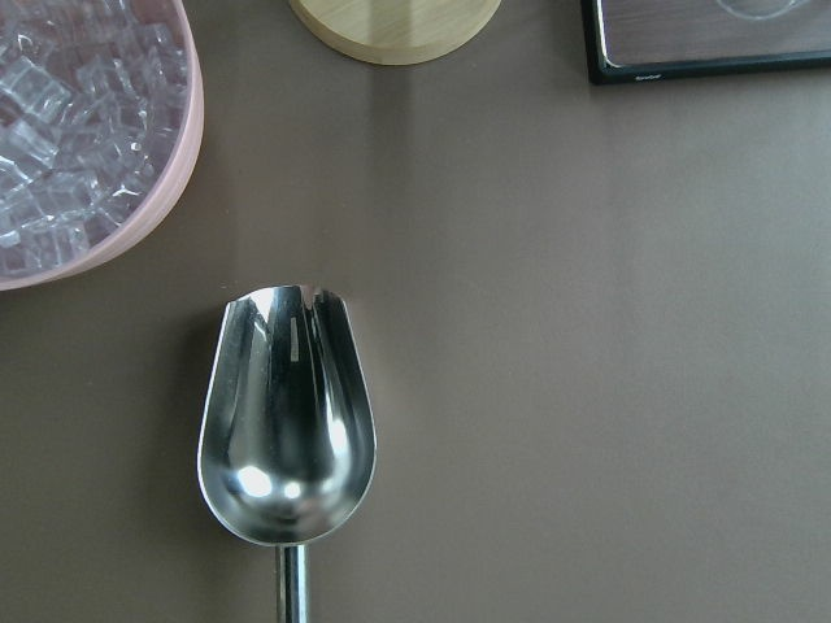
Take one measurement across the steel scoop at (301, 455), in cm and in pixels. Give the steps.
True size ≈ 9.7 cm
Edge pixels: (201, 437), (373, 468)
Apparent size = √((373 − 201)² + (468 − 437)²) = 175 px
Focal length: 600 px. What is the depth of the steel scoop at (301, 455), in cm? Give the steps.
Depth = focal length × true size ÷ apparent size = 600 × 9.7 ÷ 175 = 33.3 cm
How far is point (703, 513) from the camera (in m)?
0.370
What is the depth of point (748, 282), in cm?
37.7
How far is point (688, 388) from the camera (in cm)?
37.3
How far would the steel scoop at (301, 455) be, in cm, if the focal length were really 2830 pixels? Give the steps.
Depth = focal length × true size ÷ apparent size = 2830 × 9.7 ÷ 175 = 156.9 cm
